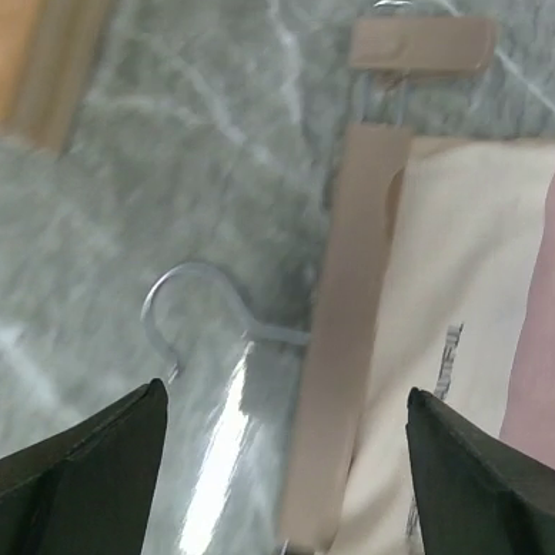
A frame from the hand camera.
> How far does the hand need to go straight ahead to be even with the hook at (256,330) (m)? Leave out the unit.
0.086
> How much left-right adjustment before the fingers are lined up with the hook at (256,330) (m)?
left 0.020
